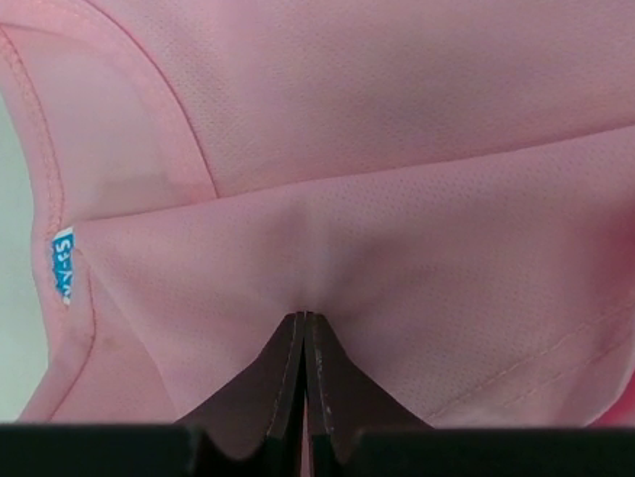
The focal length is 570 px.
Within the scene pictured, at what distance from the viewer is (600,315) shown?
0.422 ft

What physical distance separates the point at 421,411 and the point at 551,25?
0.307 feet

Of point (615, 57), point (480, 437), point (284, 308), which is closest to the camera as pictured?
point (480, 437)

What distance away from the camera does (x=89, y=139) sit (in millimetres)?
163

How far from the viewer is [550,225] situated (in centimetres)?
12.9

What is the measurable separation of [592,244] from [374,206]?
50mm

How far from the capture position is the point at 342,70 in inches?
5.53

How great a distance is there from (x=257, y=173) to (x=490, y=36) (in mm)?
65

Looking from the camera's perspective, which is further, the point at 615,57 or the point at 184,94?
the point at 184,94

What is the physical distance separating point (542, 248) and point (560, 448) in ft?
0.345

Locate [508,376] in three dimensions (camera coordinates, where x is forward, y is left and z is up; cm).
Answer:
(13.2, -4.5, -3.2)

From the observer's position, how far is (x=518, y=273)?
13.1cm

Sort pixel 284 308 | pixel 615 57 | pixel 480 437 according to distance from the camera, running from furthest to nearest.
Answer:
pixel 284 308 → pixel 615 57 → pixel 480 437

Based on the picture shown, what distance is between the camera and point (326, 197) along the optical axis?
137 millimetres

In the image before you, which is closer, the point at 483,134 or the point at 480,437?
the point at 480,437

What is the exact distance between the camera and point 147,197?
157 millimetres

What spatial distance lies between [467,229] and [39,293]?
12.9cm

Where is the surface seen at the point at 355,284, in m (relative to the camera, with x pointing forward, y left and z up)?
(0.141, -0.009, -0.012)

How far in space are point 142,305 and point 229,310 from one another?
2.6 centimetres

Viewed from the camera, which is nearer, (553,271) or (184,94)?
(553,271)

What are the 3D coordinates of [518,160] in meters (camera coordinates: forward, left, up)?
(0.129, -0.045, 0.018)

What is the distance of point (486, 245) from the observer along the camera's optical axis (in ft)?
0.434

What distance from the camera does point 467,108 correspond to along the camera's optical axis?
134mm
